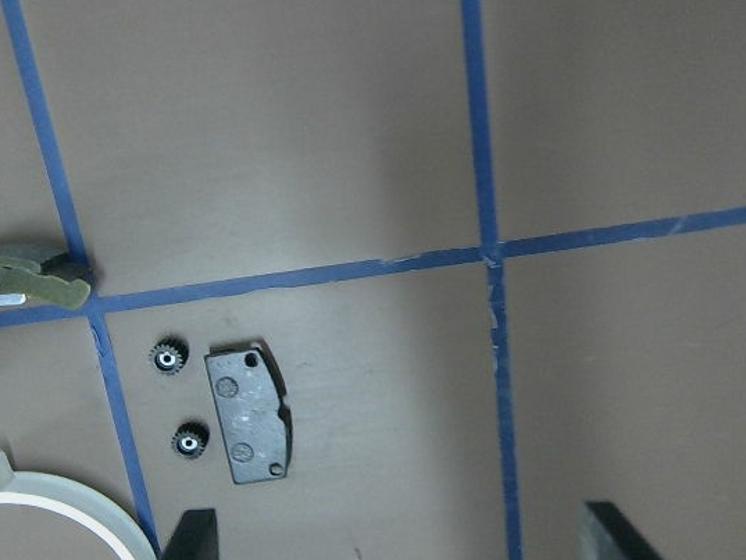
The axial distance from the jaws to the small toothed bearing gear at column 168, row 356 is 22.9cm.
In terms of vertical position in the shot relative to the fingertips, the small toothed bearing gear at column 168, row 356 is further up.
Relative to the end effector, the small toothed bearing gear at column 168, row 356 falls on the left.
